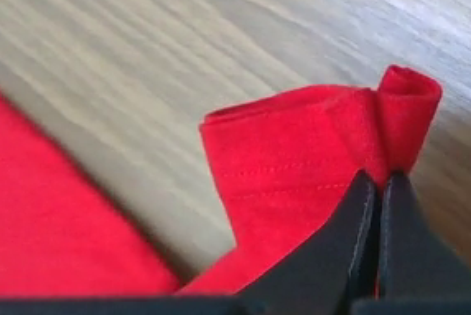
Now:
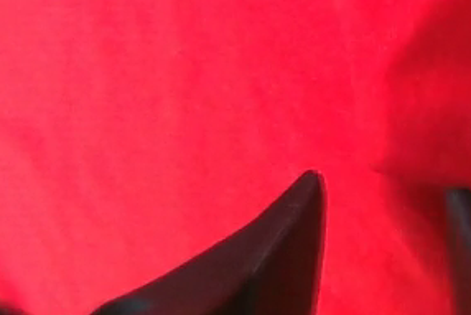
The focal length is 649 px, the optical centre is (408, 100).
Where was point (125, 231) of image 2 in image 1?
out of view
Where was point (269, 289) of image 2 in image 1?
on the gripper
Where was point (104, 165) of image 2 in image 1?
out of view
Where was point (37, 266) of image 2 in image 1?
out of view
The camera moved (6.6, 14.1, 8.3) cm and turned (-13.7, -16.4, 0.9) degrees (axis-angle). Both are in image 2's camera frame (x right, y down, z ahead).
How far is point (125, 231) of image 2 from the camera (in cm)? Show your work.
Same point in image 1: out of view, so can't triangulate
Depth by eye ≈ 27.1 cm
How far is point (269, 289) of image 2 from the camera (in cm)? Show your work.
Same point in image 1: it moves with the camera, so can't triangulate
Depth by eye ≈ 9.6 cm
